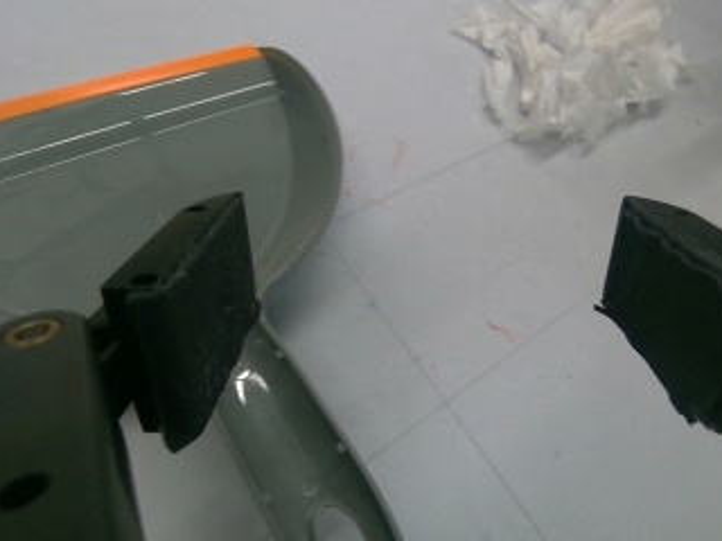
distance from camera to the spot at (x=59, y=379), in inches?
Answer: Around 2.5 in
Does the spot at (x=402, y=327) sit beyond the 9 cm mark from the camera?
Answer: Yes
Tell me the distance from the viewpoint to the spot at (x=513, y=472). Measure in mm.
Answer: Around 177 mm
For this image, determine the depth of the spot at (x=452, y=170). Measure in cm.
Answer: Around 24.4 cm
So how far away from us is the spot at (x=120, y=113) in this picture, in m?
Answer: Around 0.233 m
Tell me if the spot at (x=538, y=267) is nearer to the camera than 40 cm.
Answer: Yes
